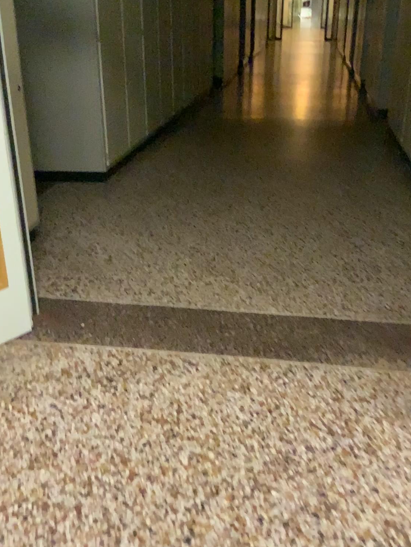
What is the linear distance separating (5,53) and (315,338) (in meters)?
1.87

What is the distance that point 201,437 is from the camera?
2100mm

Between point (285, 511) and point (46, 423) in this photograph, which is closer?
point (285, 511)

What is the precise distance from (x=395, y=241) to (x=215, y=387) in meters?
1.90

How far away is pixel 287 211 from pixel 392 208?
2.58 feet

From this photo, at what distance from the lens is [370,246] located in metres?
3.62

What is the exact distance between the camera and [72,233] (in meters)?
3.89

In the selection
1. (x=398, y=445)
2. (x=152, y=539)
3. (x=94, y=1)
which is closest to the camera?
(x=152, y=539)

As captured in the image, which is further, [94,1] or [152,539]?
[94,1]

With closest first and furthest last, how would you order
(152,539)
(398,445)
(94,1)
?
(152,539), (398,445), (94,1)

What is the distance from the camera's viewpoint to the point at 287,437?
2.09 metres

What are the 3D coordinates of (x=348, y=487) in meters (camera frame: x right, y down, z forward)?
(0.45, 0.67, 1.87)

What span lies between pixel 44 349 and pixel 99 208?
1.94 m

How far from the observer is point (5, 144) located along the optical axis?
2.40 meters

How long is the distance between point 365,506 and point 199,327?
1191 mm

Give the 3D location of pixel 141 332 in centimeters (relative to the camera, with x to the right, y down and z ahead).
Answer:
(-29, 27, 273)

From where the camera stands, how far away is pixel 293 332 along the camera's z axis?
272 centimetres

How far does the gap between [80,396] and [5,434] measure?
1.00 ft

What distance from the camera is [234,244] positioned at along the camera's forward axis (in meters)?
3.69

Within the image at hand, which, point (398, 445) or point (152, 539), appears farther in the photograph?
point (398, 445)

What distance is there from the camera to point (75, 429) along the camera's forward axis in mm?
2138

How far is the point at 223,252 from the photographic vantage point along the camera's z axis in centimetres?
357

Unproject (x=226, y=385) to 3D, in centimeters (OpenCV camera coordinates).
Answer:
(9, 44, 237)
